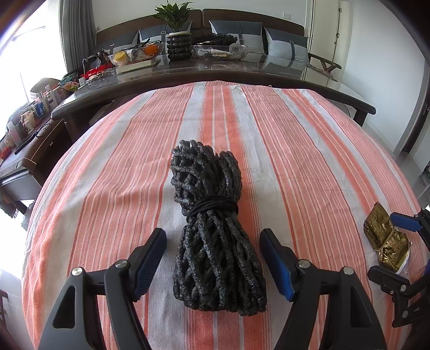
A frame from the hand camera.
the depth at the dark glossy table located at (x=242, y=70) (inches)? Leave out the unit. 14.5
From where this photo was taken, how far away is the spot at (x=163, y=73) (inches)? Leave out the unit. 13.8
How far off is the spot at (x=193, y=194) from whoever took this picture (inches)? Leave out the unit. 4.0
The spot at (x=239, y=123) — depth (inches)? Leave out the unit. 8.7
